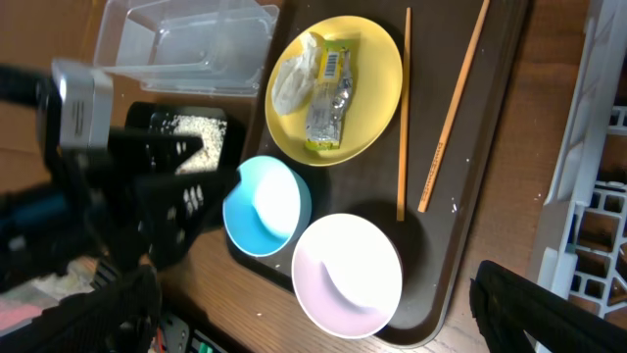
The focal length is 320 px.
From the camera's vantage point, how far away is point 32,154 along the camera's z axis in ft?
2.63

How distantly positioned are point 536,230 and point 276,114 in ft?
1.04

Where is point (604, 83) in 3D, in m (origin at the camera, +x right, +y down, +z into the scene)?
(0.176, -0.055, 0.189)

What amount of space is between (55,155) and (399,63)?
0.31 metres

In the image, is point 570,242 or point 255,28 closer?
point 570,242

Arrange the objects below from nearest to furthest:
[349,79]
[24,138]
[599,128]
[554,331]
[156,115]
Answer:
[554,331]
[599,128]
[349,79]
[156,115]
[24,138]

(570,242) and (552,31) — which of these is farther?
(552,31)

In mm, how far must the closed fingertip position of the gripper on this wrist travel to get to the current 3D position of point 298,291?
260

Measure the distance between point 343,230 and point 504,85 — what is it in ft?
0.68

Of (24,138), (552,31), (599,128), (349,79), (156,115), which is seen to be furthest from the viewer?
(24,138)

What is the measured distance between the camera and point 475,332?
287mm

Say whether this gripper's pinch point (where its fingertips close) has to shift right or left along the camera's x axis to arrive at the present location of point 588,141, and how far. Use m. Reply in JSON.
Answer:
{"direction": "right", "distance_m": 0.166}

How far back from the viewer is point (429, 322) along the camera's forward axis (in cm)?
30.6

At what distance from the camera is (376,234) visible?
307 mm

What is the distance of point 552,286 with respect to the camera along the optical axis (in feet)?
0.62

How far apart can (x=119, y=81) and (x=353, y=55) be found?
1.853ft

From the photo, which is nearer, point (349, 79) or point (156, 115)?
point (349, 79)

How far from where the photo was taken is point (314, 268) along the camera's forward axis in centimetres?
35.2

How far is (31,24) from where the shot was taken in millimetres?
731

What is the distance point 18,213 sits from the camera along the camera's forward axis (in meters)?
0.19

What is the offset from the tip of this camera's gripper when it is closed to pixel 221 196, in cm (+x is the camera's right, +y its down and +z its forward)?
(-6.6, -1.9, 14.1)

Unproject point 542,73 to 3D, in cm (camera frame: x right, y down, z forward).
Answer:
(21.0, -9.2, 28.5)

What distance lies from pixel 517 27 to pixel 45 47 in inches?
38.03

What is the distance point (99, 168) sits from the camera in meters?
0.20

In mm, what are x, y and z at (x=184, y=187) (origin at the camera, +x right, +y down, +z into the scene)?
(-84, 9, 212)

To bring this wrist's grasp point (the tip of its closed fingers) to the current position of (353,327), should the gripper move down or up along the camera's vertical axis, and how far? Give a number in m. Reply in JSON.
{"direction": "down", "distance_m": 0.115}

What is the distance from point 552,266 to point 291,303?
28.1 centimetres
